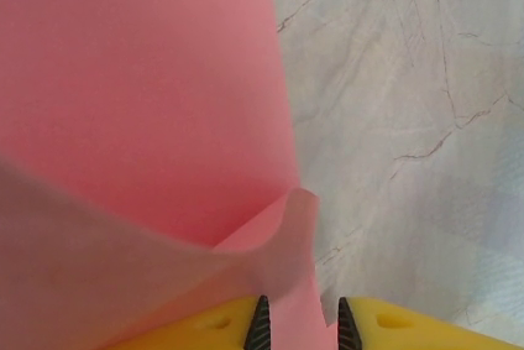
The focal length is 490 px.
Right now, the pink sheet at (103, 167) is 50 millimeters from the gripper tips.
